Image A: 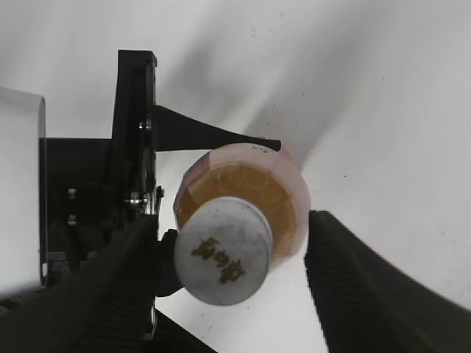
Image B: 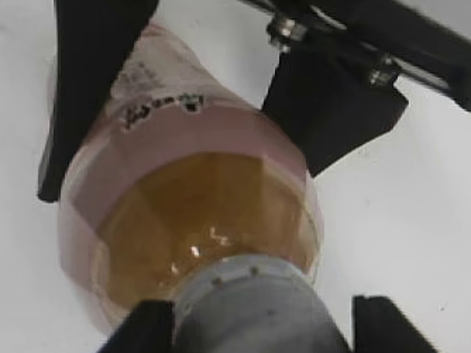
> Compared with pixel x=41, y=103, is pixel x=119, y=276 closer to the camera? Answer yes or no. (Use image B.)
Yes.
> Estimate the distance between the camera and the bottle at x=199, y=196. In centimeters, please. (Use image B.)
13.2 cm.
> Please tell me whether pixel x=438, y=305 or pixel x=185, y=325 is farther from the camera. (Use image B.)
Pixel x=438, y=305.
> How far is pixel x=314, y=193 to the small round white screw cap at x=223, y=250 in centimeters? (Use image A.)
21.7 cm.
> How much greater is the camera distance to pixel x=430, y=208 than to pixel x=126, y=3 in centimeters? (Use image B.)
22.1 cm.
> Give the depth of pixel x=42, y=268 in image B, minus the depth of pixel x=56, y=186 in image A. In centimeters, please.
15.3 cm.
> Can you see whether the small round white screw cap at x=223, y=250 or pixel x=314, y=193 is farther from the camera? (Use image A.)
Pixel x=314, y=193.
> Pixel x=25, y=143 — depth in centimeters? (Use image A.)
11.3 cm.
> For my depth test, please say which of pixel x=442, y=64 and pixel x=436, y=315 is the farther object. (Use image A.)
Pixel x=442, y=64.
